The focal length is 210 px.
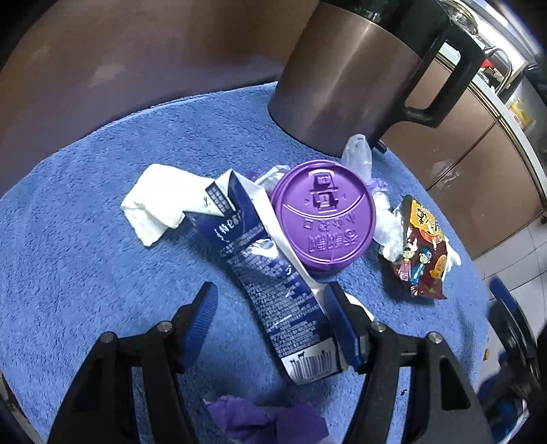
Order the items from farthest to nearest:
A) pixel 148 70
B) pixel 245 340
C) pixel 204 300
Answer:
pixel 148 70 > pixel 245 340 > pixel 204 300

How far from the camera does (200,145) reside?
0.180 meters

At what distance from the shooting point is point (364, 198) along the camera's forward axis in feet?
0.449

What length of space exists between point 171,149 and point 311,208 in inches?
5.43

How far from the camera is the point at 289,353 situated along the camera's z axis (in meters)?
0.106

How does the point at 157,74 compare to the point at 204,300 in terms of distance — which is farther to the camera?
the point at 157,74

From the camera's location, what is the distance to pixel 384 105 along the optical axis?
0.173 meters

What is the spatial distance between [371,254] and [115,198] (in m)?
0.225

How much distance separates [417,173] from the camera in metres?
0.754

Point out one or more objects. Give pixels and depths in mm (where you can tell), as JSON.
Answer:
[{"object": "white tissue", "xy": [160, 202], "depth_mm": 130}, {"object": "black handle", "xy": [468, 73]}, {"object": "blue towel", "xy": [85, 256]}, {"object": "purple lid", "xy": [323, 218], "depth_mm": 133}, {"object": "purple scrap", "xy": [267, 420]}, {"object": "clear plastic wrap", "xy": [357, 157]}]

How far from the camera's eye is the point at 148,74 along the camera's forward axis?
0.527ft

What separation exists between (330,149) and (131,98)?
24.6cm

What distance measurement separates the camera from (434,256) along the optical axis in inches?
6.17

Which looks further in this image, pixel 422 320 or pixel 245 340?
pixel 422 320

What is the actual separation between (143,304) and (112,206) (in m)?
0.081

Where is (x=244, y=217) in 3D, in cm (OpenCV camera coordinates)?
(-1.3, -0.6, 10.8)

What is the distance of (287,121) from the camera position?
0.219 metres

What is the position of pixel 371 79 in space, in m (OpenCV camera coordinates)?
(0.099, -0.146, 0.147)
